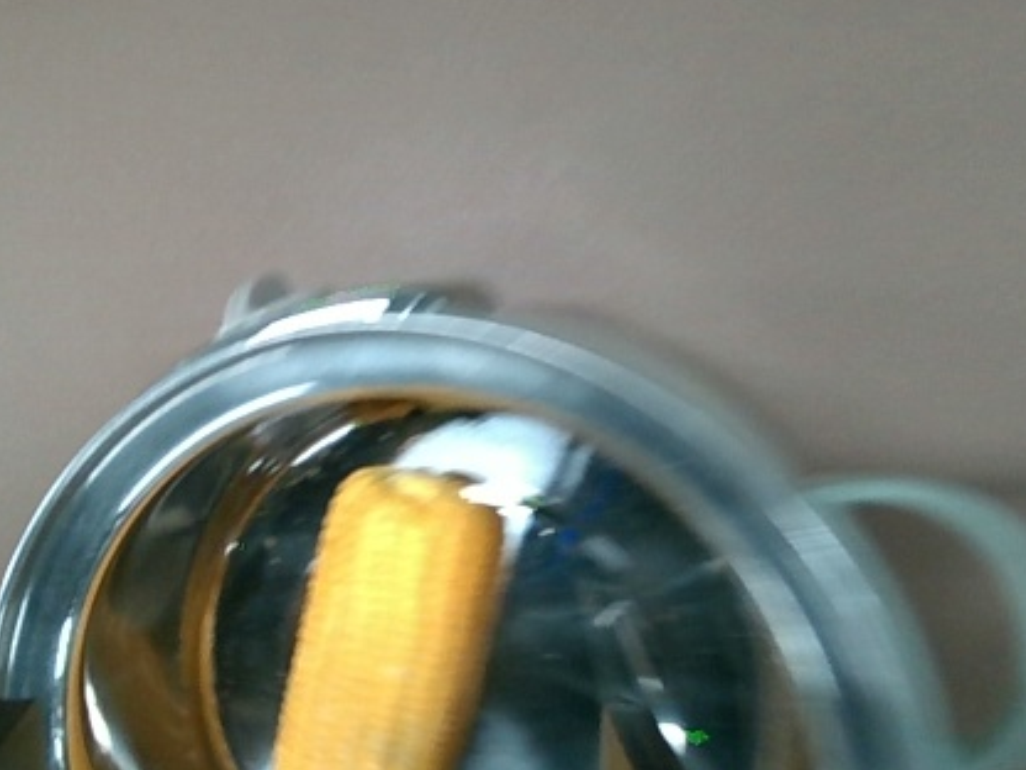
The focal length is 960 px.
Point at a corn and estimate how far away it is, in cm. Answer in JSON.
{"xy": [381, 684], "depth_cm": 27.1}
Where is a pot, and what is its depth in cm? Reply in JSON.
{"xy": [336, 356], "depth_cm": 25.2}
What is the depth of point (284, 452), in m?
0.313
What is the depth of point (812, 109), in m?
0.326
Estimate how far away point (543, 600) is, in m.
0.317
